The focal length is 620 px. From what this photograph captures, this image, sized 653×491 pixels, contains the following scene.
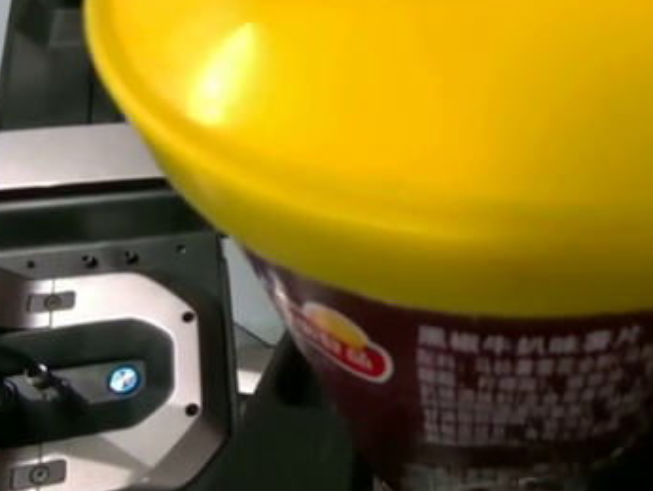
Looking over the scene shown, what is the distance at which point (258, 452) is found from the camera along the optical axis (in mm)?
82

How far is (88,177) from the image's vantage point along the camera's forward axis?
44.3 centimetres

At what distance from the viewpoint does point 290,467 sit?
0.079 meters

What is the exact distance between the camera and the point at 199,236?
0.460 m

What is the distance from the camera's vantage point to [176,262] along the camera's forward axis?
1.464ft

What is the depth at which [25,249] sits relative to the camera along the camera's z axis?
0.455 meters

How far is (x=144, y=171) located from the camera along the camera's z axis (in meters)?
0.447
